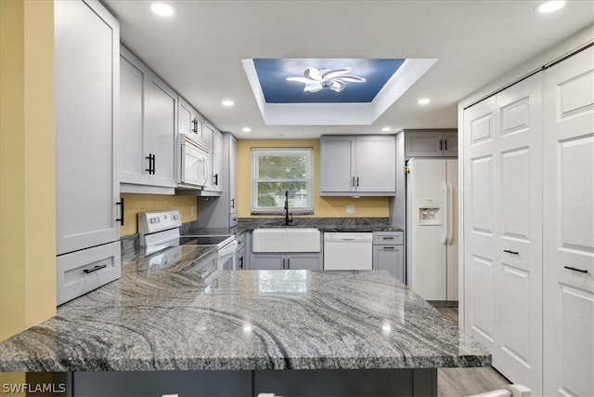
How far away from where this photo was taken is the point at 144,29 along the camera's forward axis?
156 cm

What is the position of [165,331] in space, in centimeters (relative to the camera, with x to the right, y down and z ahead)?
(-39, 39, 89)

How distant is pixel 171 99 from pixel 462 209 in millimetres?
2660

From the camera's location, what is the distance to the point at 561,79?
5.65ft

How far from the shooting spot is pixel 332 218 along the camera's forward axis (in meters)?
4.64

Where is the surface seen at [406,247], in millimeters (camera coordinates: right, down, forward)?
(1480, 667, 4082)

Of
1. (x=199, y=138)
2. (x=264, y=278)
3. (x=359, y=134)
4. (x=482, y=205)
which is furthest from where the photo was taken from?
(x=359, y=134)

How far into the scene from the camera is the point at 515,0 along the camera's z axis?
1.35 metres

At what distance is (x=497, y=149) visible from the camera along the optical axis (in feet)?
7.45

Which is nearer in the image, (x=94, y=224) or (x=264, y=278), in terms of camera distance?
(x=94, y=224)

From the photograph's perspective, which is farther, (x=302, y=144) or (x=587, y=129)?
(x=302, y=144)

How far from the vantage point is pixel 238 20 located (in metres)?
1.49

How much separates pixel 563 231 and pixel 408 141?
8.24 feet

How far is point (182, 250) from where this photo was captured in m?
2.40

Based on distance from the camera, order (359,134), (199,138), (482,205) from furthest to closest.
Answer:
(359,134) > (199,138) > (482,205)

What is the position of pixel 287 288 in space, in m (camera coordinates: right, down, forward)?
(-0.04, 0.41, 1.37)

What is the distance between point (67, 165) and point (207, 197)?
2.97 meters

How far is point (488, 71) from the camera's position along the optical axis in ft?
6.93

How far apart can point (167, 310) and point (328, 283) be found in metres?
0.72

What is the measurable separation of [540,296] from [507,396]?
173cm

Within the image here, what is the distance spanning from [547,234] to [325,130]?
275 centimetres

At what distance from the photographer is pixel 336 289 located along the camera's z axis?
1338 mm

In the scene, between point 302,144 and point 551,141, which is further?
point 302,144
